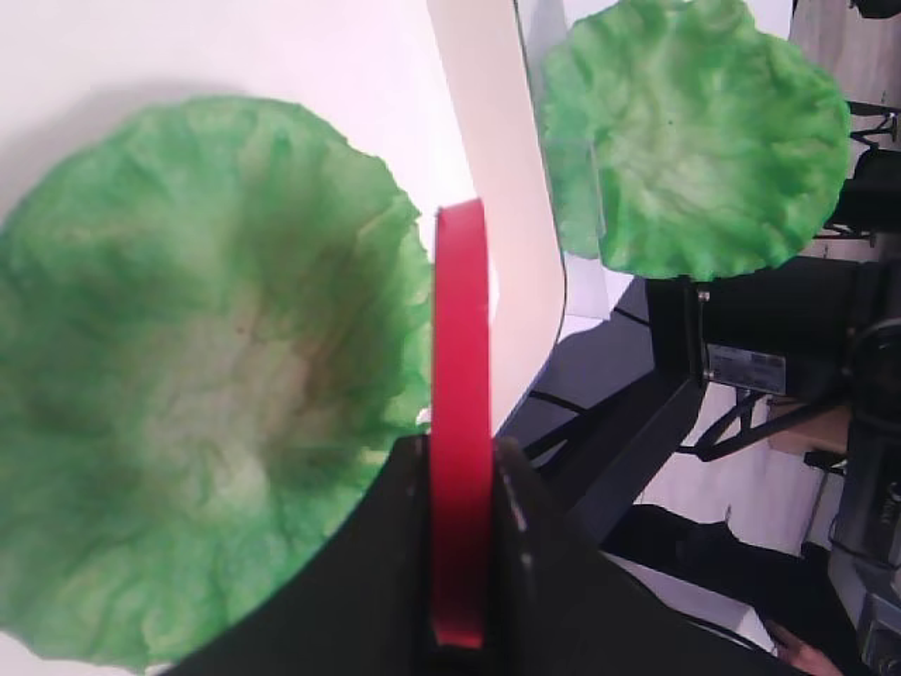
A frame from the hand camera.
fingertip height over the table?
~7.2 cm
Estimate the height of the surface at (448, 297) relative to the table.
~7.8 cm
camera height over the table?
~13.6 cm
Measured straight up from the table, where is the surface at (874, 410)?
~11.2 cm
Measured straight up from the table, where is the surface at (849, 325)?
~9.4 cm
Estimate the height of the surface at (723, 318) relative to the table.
~2.2 cm
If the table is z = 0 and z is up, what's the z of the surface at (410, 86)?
~0.0 cm
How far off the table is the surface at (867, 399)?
~10.8 cm
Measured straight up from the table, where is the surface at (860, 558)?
~11.5 cm
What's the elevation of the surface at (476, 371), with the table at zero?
~8.5 cm
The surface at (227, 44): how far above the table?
~0.0 cm
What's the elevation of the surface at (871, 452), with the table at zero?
~11.2 cm
